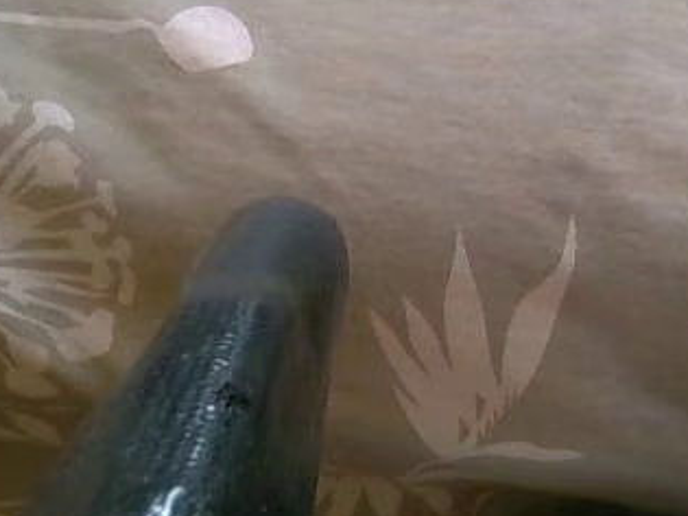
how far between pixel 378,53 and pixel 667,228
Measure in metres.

Roughly 0.081m

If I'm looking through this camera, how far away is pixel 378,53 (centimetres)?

Roughly 21.3cm

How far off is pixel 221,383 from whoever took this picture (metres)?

Roughly 0.066m

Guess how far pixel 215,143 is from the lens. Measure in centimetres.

Roughly 21.1cm

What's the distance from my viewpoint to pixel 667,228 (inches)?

Roughly 7.8in

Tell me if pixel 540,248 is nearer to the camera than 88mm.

No

